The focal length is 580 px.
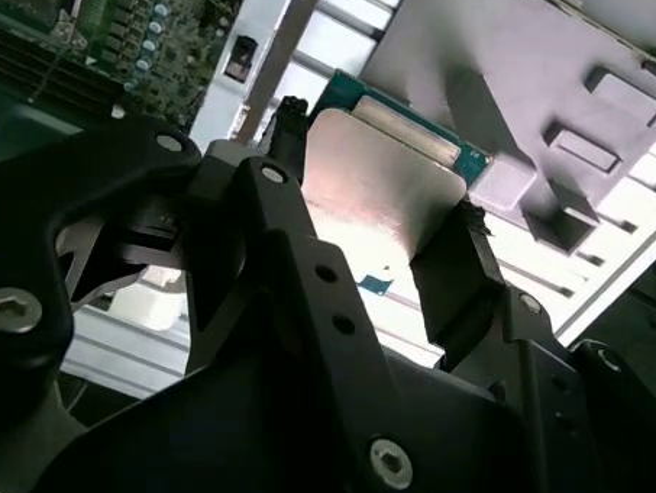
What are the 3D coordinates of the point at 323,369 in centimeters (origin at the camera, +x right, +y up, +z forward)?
(0.0, -1.5, 6.9)

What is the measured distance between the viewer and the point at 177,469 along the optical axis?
60 mm

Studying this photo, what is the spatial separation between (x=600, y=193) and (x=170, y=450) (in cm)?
45.9

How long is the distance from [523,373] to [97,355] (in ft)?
1.897

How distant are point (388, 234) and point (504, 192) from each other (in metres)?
0.166

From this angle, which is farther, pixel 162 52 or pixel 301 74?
pixel 301 74

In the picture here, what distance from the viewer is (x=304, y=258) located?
0.086 meters

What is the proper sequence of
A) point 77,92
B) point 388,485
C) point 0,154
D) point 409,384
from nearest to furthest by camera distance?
point 388,485 → point 409,384 → point 0,154 → point 77,92

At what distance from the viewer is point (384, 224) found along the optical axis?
149 millimetres

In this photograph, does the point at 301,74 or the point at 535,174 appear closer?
the point at 535,174

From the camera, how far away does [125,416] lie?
6.3 centimetres

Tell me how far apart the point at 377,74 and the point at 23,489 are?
0.384 meters

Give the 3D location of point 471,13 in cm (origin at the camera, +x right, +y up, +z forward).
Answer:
(9.6, 15.6, 37.8)

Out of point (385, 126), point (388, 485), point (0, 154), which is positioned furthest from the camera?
point (0, 154)

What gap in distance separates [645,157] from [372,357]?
0.443 meters

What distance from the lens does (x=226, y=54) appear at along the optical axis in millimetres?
238

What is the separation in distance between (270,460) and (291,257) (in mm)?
30

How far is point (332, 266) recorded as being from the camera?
88 millimetres

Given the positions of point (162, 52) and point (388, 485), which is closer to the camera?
point (388, 485)

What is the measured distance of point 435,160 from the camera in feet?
0.458

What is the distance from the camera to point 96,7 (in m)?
0.372

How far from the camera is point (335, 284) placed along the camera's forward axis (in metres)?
0.084

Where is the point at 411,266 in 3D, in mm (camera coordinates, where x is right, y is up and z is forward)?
(23, -5, 157)
